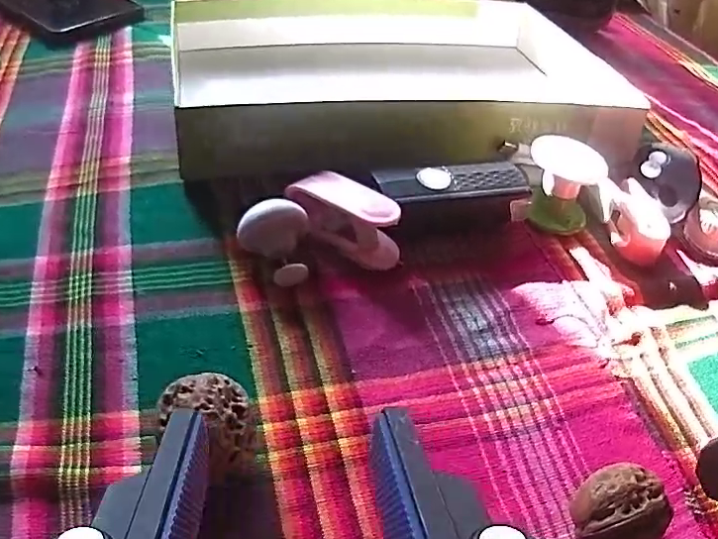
Question: Rotate the picture 90 degrees anticlockwise: which edge, top or bottom, is the pitted walnut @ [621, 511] now closer to?
(a) bottom
(b) top
Answer: (b) top

Question: Suppose the pitted walnut moved straight down the image without any sideways drift. Would it end up in the left half of the frame?
(a) yes
(b) no
Answer: (b) no

Question: Starting a slow downward pan at the top of the picture, which would a viewer see before the other: the pitted walnut or the pink clip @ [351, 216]?
(a) the pitted walnut
(b) the pink clip
Answer: (b) the pink clip

Question: Suppose a sound pulse were emitted from the camera. Which would it hit sooner, the pink clip or the pitted walnut?
(a) the pitted walnut
(b) the pink clip
Answer: (a) the pitted walnut

